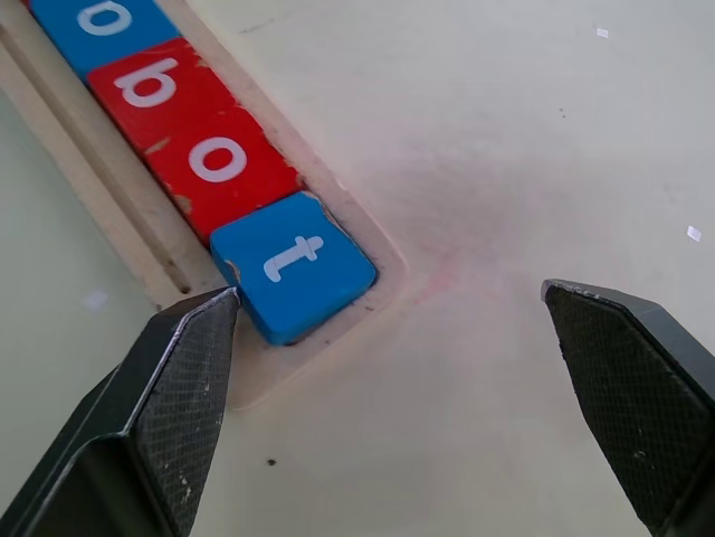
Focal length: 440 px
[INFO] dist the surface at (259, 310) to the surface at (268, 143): 4.8 cm
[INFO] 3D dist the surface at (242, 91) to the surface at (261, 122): 1.4 cm
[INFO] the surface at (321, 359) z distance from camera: 11.0 cm
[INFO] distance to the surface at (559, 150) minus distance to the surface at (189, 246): 3.5 cm
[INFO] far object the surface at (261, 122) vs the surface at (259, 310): the surface at (261, 122)
